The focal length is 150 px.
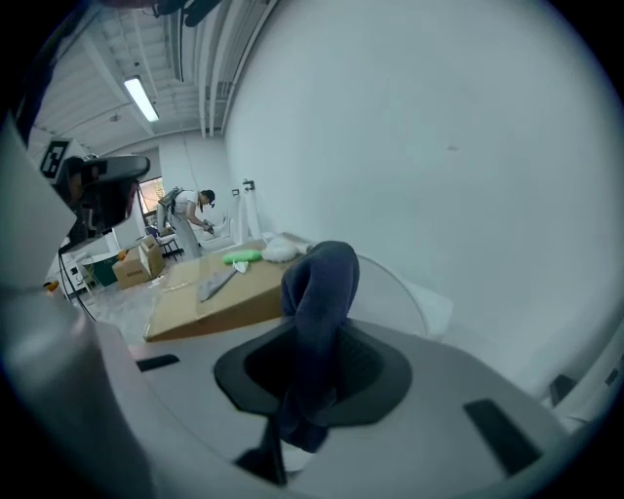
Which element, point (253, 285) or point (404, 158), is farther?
point (253, 285)

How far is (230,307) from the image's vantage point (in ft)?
1.299

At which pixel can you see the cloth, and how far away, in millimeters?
(319,291), 96 millimeters

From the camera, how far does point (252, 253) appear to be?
69.5 cm

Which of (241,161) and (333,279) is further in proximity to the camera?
(241,161)

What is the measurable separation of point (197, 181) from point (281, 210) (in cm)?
291.9

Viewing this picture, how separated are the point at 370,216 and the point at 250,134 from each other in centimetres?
147.2

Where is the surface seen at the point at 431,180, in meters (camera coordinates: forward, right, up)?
(0.289, 0.283, 0.159)

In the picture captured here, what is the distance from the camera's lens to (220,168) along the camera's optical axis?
265.2 centimetres

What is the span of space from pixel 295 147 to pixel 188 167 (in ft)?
10.651

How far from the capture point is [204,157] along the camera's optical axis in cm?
240.6

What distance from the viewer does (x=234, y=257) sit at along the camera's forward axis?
677 millimetres

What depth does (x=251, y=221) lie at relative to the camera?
60.87 inches

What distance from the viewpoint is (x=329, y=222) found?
0.648m

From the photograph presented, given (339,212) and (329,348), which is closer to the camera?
(329,348)

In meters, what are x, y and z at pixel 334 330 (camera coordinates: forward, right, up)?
(0.089, 0.012, -0.057)

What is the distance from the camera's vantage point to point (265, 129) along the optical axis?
0.895m

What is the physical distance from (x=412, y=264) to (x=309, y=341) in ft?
1.391
